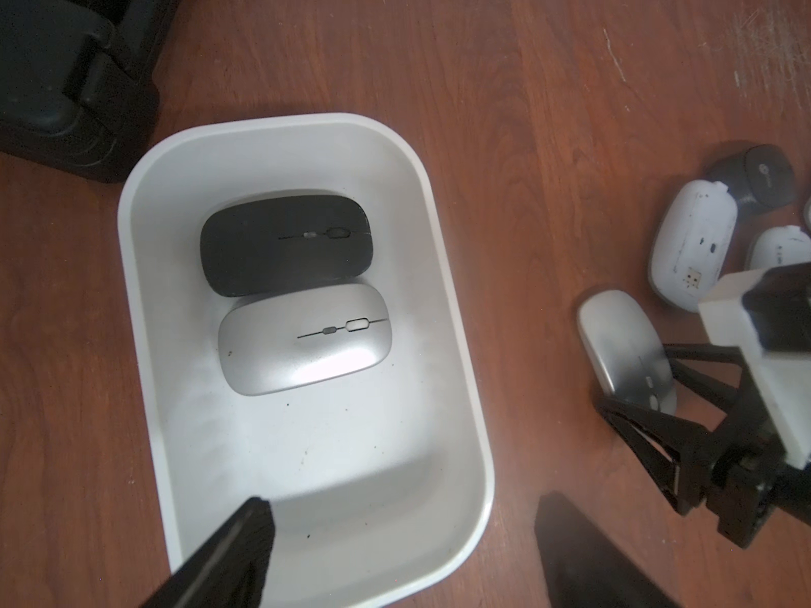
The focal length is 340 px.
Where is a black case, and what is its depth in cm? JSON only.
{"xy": [39, 86], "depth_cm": 17.0}
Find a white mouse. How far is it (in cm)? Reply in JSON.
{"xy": [784, 245], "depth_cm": 30.0}
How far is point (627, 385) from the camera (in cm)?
26.4
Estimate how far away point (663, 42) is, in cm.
33.8
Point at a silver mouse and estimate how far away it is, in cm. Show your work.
Location: (304, 336)
Endpoints: (220, 357), (388, 317)
Size in the image = √((388 − 220)² + (357 − 317)²) = 173 px
True size ≈ 10.7 cm
Distance from the camera = focal length × true size / size in the image = 340 × 10.7 / 173 = 21.0 cm
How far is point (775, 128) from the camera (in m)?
0.352
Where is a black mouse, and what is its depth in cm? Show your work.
Location: (288, 243)
Endpoints: (200, 254), (370, 233)
Size in the image = √((370 − 200)² + (254 − 233)²) = 171 px
True size ≈ 10.9 cm
Distance from the camera = focal length × true size / size in the image = 340 × 10.9 / 171 = 21.7 cm
